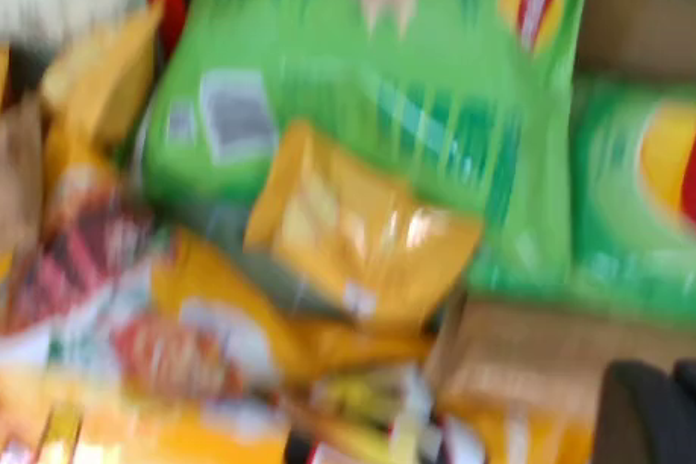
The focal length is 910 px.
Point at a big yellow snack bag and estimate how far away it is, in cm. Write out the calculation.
Location: (382, 253)
Edge pixels: (267, 185), (452, 287)
Size in pixels = √((452 − 267)² + (287 − 185)²) = 211 px
True size ≈ 8.6 cm
Distance from the camera = focal length × true size / size in pixels = 910 × 8.6 / 211 = 37.1 cm
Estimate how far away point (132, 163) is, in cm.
39.5
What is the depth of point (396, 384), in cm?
31.9
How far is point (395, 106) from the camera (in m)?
0.342
